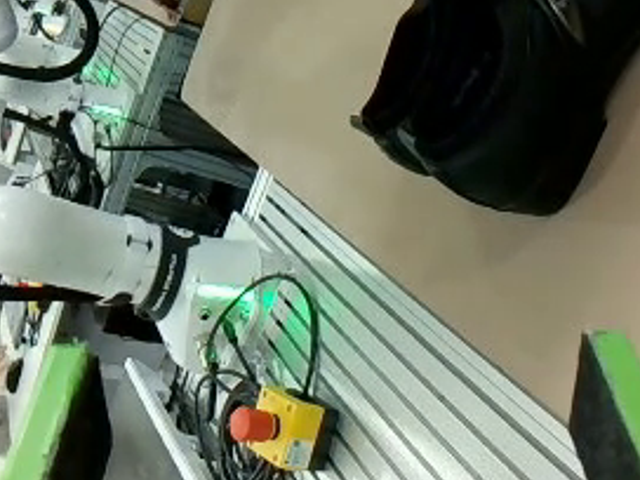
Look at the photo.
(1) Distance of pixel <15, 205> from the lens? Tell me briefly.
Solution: 1007 millimetres or so.
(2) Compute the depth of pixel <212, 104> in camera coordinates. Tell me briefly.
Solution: Depth: 1117 millimetres.
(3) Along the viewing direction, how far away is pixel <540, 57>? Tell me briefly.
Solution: I'd estimate 439 millimetres.
